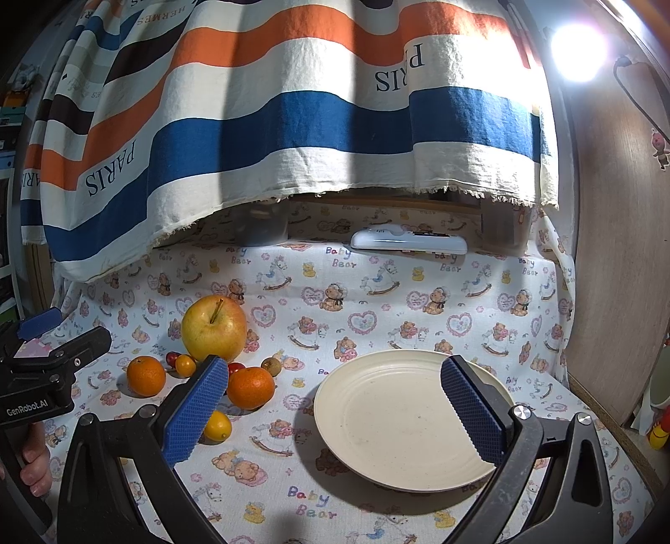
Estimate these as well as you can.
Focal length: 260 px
The distance from the camera to point 228,419 is 192 mm.
The distance from the camera to point 236,131 is 243 mm.
The distance from the camera to point 198,242 is 348 mm.
